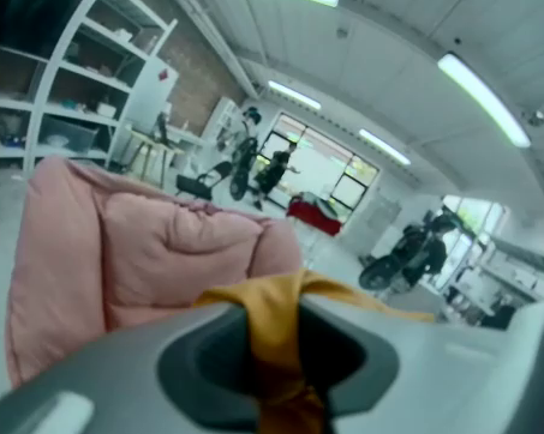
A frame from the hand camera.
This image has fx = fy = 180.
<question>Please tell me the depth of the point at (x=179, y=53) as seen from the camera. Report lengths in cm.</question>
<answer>214.0 centimeters</answer>
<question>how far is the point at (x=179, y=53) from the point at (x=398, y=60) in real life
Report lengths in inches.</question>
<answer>126.1 inches</answer>
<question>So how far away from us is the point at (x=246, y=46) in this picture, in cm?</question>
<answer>266.8 centimeters</answer>
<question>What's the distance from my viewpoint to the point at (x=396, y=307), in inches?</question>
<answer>74.8 inches</answer>
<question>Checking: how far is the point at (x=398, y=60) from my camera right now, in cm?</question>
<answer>141.3 centimeters</answer>
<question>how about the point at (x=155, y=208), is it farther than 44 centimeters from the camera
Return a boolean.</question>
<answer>false</answer>
